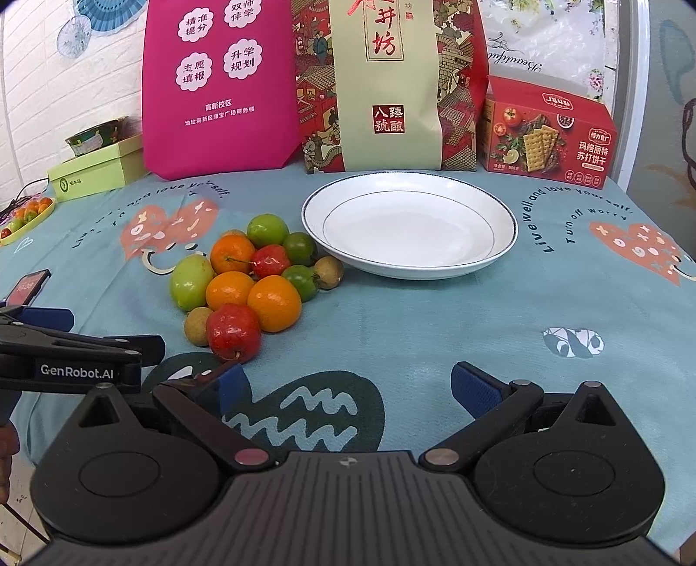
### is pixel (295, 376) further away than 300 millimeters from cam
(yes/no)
No

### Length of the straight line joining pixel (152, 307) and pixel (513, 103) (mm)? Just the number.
496

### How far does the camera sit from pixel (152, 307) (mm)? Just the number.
231

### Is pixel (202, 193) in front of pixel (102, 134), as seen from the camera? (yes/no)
Yes

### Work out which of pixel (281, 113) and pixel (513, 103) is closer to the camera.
pixel (513, 103)

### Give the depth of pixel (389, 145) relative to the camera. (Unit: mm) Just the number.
415

